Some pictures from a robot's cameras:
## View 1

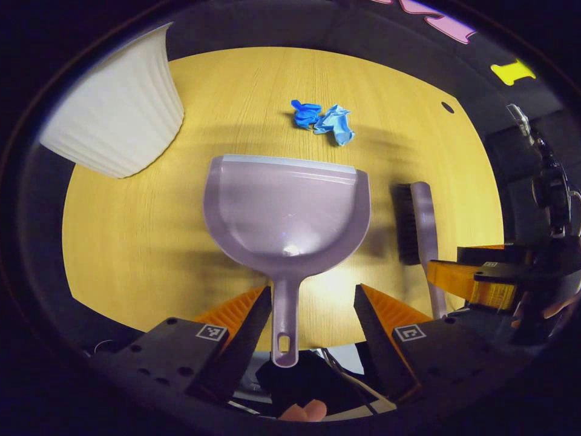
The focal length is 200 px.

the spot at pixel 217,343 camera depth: 64 mm
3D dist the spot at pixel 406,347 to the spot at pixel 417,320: 33 mm
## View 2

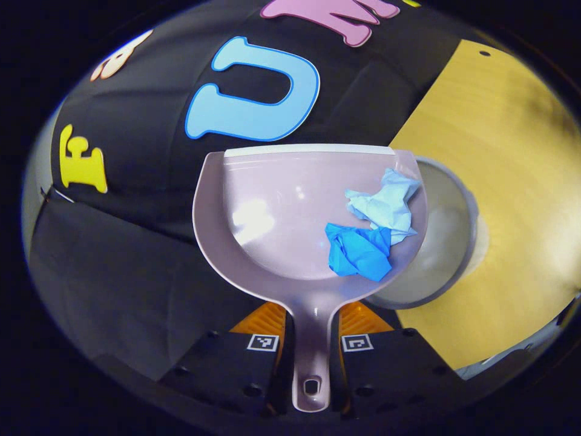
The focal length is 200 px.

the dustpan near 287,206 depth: 149 mm
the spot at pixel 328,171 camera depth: 145 mm
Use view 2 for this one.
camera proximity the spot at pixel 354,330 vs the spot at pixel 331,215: the spot at pixel 354,330
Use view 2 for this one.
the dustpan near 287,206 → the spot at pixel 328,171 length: 46 mm
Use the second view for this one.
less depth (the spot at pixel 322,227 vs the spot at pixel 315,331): the spot at pixel 315,331
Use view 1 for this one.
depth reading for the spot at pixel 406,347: 51 mm
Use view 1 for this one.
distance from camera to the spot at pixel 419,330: 59 mm
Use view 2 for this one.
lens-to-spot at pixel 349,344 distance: 63 mm
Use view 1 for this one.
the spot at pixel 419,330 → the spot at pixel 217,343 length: 93 mm
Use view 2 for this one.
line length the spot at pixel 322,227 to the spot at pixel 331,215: 13 mm
